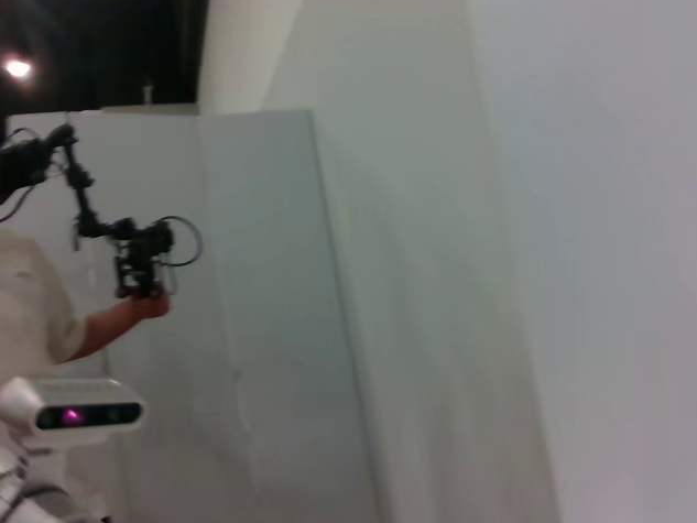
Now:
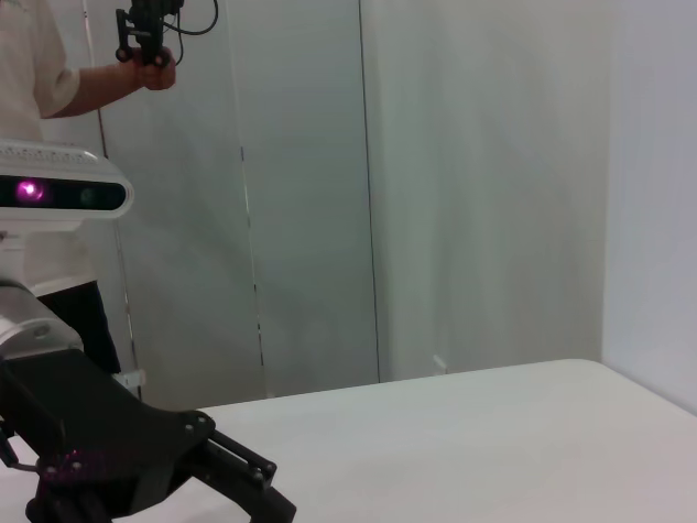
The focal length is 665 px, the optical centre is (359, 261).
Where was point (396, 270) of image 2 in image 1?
[392, 471]
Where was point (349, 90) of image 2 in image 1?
[330, 305]
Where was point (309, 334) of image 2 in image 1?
out of view
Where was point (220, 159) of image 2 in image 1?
[216, 380]
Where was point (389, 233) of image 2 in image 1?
[380, 435]
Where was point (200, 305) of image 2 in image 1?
out of view
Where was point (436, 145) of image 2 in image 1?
[411, 351]
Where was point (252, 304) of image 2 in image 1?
[254, 522]
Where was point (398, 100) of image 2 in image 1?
[373, 312]
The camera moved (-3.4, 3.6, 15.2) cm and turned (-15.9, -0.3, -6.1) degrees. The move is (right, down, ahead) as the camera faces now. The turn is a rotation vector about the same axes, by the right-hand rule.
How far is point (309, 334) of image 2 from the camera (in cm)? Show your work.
In image 1: out of view, so can't triangulate
Depth by eye ≈ 200.9 cm
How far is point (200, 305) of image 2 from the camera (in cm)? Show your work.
In image 1: out of view, so can't triangulate
Depth by eye ≈ 192.6 cm
